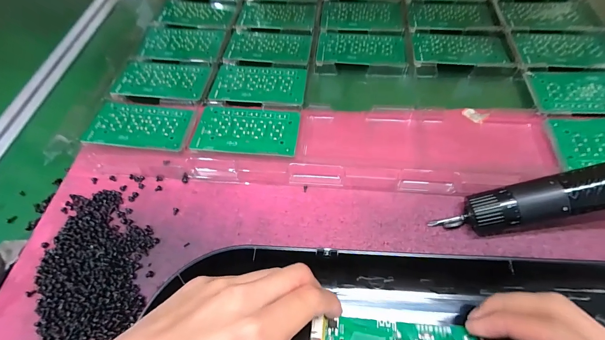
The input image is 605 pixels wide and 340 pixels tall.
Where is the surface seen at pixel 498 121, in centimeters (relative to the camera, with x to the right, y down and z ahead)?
(20.2, -5.1, 31.7)

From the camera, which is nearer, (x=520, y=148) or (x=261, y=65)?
(x=520, y=148)

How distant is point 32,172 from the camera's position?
31.7 cm

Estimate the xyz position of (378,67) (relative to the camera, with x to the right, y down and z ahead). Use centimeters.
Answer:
(9.0, -12.1, 36.2)

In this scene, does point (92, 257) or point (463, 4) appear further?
point (463, 4)

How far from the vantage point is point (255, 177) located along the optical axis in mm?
296

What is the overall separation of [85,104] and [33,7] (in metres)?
0.883

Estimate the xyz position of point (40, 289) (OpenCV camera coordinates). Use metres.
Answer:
(-0.215, 0.098, 0.252)

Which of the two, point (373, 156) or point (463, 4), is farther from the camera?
point (463, 4)

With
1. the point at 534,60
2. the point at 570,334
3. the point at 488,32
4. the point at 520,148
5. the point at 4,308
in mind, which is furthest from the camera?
the point at 488,32

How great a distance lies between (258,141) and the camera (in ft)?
1.015

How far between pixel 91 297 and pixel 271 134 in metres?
0.206

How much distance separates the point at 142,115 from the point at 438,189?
0.315m

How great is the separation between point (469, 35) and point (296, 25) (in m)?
0.220

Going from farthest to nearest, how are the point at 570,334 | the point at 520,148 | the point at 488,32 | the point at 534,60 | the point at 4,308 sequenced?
the point at 488,32 → the point at 534,60 → the point at 520,148 → the point at 4,308 → the point at 570,334

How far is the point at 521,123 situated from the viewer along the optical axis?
311 millimetres

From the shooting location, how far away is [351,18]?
16.29 inches

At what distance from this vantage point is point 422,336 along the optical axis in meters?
0.200

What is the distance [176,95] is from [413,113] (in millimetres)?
263

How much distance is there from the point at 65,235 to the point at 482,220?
350 mm

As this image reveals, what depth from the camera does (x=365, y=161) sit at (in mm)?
302

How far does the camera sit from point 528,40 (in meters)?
0.366

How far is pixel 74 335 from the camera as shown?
0.231 m
